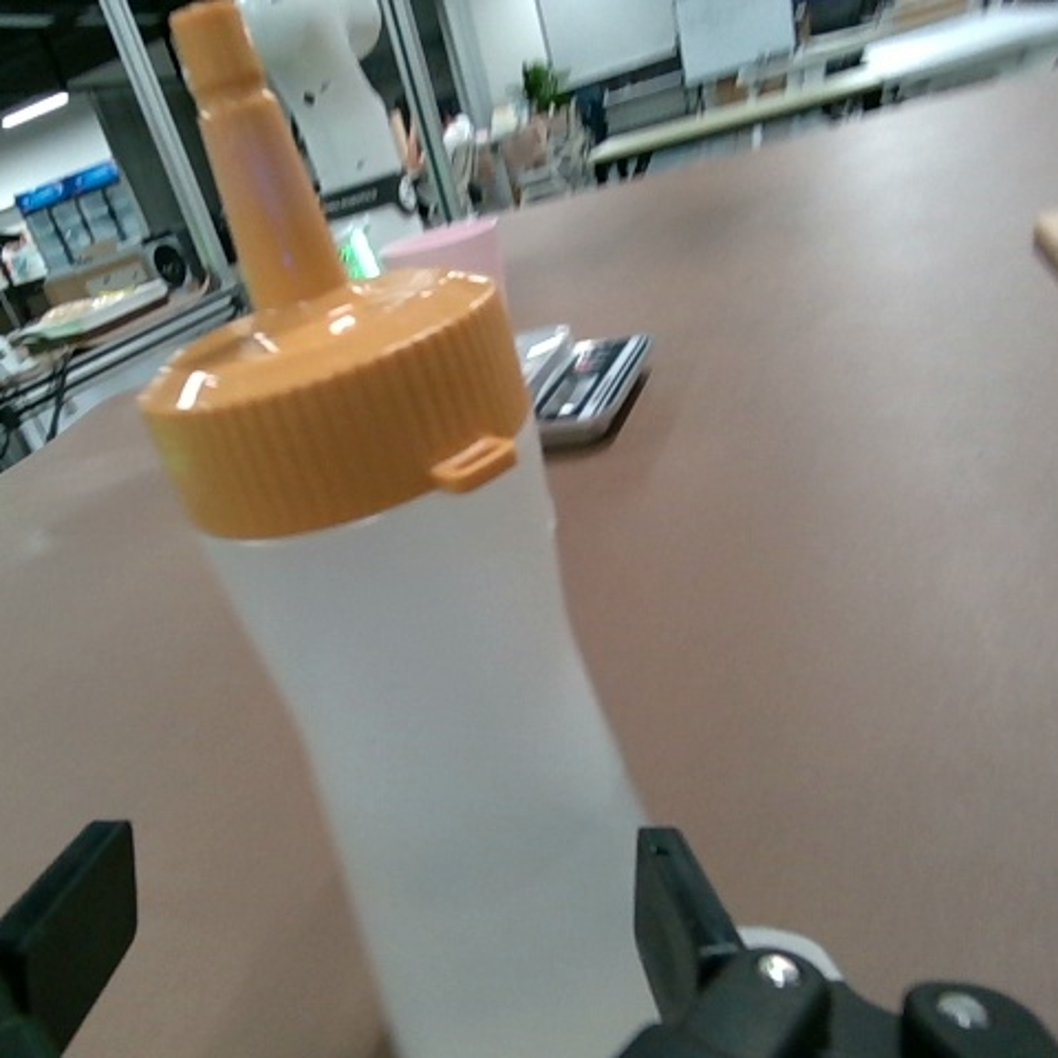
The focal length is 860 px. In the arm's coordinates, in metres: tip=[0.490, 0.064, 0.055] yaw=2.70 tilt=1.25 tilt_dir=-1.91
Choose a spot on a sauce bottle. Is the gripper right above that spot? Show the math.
Sauce bottle: at (444, 728)
Where the gripper would land: (392, 842)
Offset right in the image ≈ 0.022 m
Offset up in the image ≈ -0.016 m, ignoring height (the point only appears above the landing spot because of the viewpoint)
Image right, in the arm's axes = (cos(yaw), sin(yaw)) = (cos(2.70), sin(2.70)) = (-0.904, 0.427)
Image up, in the arm's axes = (-sin(yaw), cos(yaw)) = (-0.427, -0.904)
Move = offset right × image right + offset up × image up = 0.022 × (-0.904, 0.427) + (-0.016) × (-0.427, -0.904) = (-0.013, 0.024) m
Goal = tip + move = (0.490, 0.064) + (-0.013, 0.024) = (0.477, 0.088) m
Distance to move = √((-0.013)² + 0.024²) = 0.027 m
Lined up (within 0.02 m)? 0.027 ≥ 0.02, so no
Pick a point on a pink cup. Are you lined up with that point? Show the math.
Pink cup: at (457, 239)
Where the gripper would land: (392, 842)
Offset right in the image ≈ 0.041 m
Offset up in the image ≈ 0.401 m
Image right, in the arm's axes = (cos(yaw), sin(yaw)) = (cos(2.70), sin(2.70)) = (-0.904, 0.427)
Image up, in the arm's axes = (-sin(yaw), cos(yaw)) = (-0.427, -0.904)
Move = offset right × image right + offset up × image up = 0.041 × (-0.904, 0.427) + 0.401 × (-0.427, -0.904) = (-0.208, -0.345) m
Goal = tip + move = (0.490, 0.064) + (-0.208, -0.345) = (0.282, -0.281) m
Distance to move = √((-0.208)² + (-0.345)²) = 0.403 m
Lined up (within 0.02 m)? 0.403 ≥ 0.02, so no
